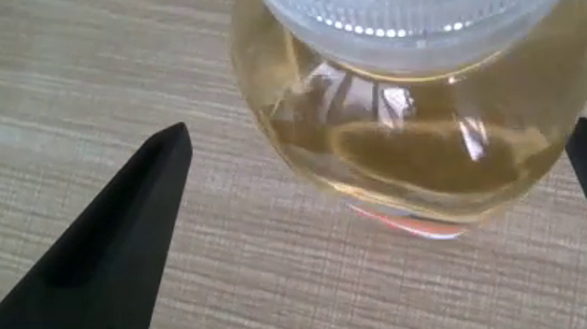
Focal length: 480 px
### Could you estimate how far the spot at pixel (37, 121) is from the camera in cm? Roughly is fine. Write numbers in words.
twenty-seven centimetres

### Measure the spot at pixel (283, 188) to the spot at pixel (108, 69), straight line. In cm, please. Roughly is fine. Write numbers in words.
twelve centimetres

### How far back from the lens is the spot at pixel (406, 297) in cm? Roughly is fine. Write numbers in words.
twenty centimetres

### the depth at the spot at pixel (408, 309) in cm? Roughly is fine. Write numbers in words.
twenty centimetres

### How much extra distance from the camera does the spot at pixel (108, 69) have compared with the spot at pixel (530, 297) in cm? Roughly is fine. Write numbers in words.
eight centimetres

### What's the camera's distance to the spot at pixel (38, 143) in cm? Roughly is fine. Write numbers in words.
twenty-six centimetres

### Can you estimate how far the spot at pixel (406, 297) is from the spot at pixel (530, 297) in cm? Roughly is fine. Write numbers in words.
five centimetres

